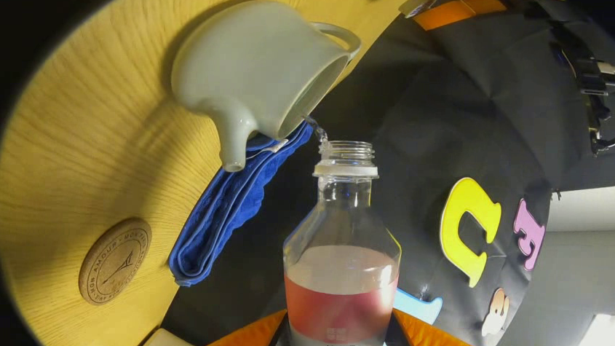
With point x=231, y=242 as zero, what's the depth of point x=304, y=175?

7.7 centimetres

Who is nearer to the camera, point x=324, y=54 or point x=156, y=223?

point x=324, y=54

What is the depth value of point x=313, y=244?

9.6 centimetres

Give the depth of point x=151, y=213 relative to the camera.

13.6 centimetres

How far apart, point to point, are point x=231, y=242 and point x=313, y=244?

41.0 centimetres

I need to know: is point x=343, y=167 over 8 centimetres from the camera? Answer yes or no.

yes

